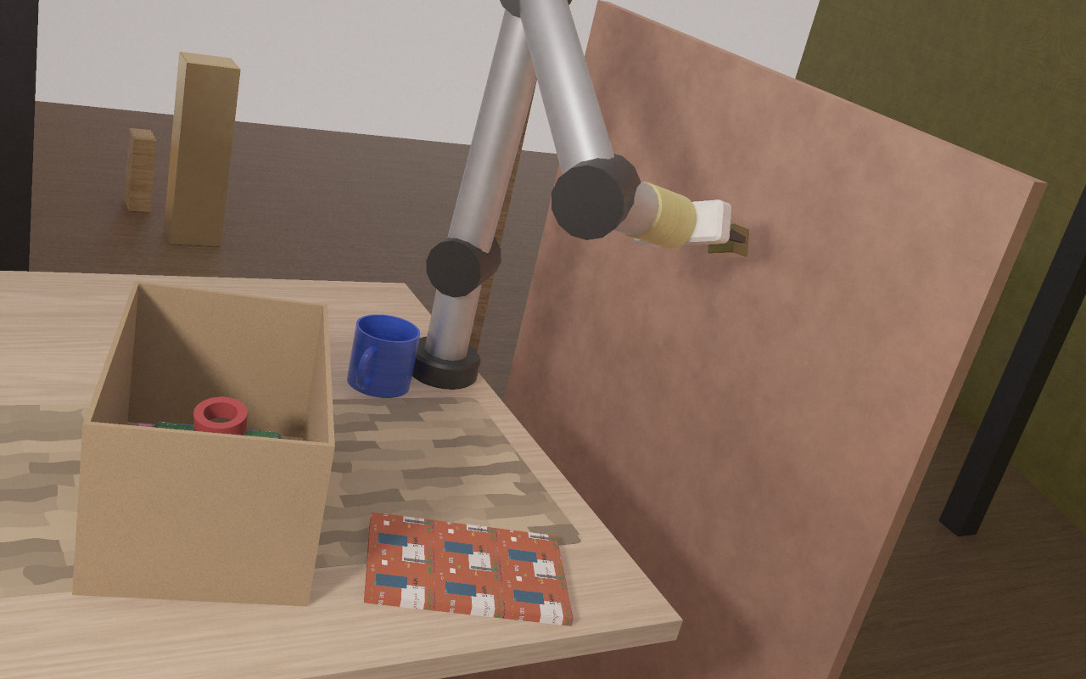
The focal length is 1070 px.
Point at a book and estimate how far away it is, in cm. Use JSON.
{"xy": [466, 569], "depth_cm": 106.5}
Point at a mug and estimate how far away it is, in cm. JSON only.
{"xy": [383, 357], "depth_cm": 134.8}
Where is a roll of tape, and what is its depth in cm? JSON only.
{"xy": [221, 410], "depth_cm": 105.8}
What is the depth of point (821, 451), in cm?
125.0
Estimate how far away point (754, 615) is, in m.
1.353
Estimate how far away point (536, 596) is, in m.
1.052
